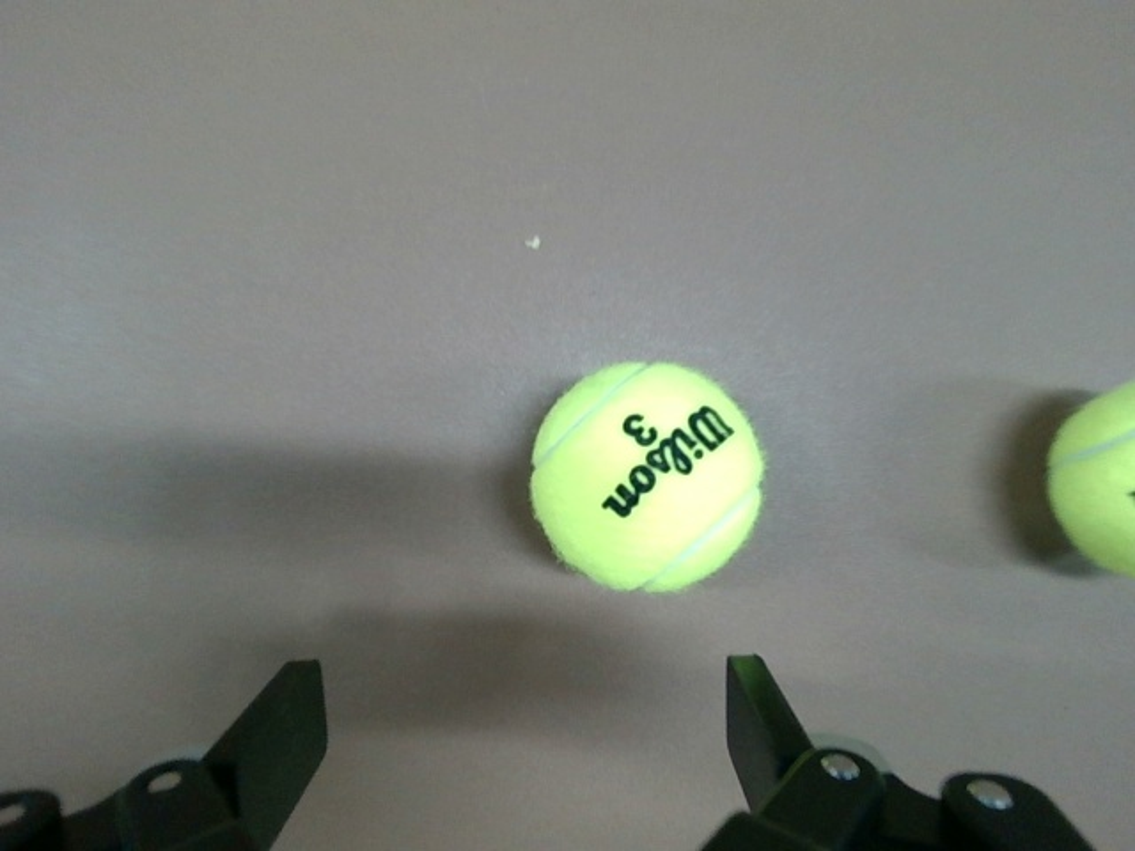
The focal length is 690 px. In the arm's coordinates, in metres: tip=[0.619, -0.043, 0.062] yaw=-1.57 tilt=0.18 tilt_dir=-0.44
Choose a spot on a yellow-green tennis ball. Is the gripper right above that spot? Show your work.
Yellow-green tennis ball: pixel (1093, 447)
Spot straight below the gripper: (522, 616)
Error right in the picture ≈ 0.180 m
Error up in the picture ≈ 0.054 m
Picture right, in the arm's axes = (cos(yaw), sin(yaw)) = (cos(-1.57), sin(-1.57)) = (0.001, -1.000)
Picture up, in the arm's axes = (-sin(yaw), cos(yaw)) = (1.000, 0.001)
Move = error right · picture right + error up · picture up = 0.180 · (0.001, -1.000) + 0.054 · (1.000, 0.001) = (0.054, -0.180) m
New position = tip + move = (0.619, -0.043) + (0.054, -0.180) = (0.673, -0.223) m
Length of the move = √(0.054² + (-0.180)²) = 0.188 m
Lined up (within 0.02 m)? 0.188 ≥ 0.02, so no
